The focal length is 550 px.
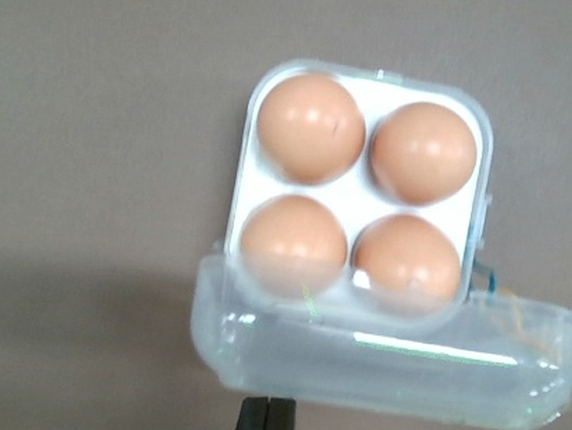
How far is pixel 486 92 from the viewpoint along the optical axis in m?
0.255

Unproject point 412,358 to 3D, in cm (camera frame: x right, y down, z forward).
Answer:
(3.8, 4.4, 16.4)

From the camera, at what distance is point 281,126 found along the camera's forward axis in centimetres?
20.1

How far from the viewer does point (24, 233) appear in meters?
0.249

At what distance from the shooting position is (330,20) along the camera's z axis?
25.2 centimetres

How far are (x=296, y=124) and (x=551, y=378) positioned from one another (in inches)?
4.79

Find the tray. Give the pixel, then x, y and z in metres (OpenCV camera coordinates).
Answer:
(365, 85), at (0.032, -0.052, 0.218)

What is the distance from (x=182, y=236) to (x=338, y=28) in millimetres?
119

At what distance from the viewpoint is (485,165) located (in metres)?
0.233

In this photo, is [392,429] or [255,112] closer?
[255,112]

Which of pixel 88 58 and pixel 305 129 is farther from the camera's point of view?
pixel 88 58

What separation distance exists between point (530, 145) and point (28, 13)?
238 mm

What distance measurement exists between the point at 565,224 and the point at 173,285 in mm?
188

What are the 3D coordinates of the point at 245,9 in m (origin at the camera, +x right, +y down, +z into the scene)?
(-0.018, -0.094, 0.250)

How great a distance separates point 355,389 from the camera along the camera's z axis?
16.7 cm

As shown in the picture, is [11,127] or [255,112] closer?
[255,112]

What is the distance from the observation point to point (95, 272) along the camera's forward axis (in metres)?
0.250

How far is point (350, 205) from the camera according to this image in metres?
0.222
